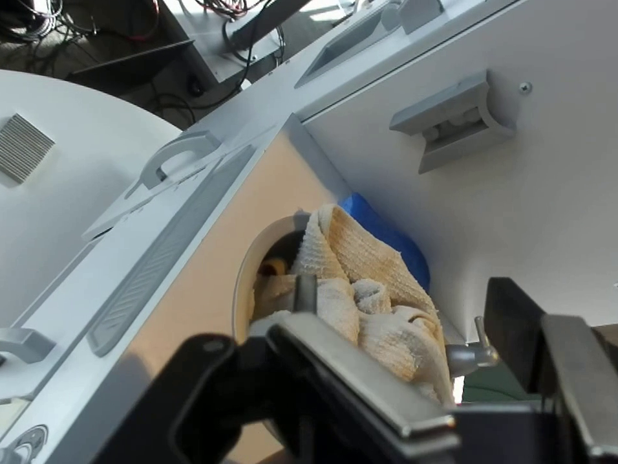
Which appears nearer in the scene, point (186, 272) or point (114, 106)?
point (186, 272)

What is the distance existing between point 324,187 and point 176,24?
1.71 m

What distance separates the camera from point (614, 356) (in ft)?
0.36

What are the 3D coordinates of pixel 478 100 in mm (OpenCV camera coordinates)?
(106, -82, 296)

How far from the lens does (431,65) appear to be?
30.9 cm

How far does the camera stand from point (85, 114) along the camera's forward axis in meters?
0.73

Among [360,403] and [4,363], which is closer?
[360,403]

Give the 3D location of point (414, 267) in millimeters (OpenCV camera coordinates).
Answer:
(88, 30, 394)

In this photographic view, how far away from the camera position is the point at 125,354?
220 millimetres

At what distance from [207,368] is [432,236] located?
1.106 ft

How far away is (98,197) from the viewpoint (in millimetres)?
711

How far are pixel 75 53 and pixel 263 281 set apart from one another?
1598 mm

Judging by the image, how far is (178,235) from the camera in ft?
1.04

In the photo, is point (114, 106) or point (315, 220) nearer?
point (315, 220)

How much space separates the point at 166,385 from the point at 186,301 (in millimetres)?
164

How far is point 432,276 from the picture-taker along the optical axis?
0.44 metres

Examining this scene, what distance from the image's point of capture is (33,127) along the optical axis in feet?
2.19
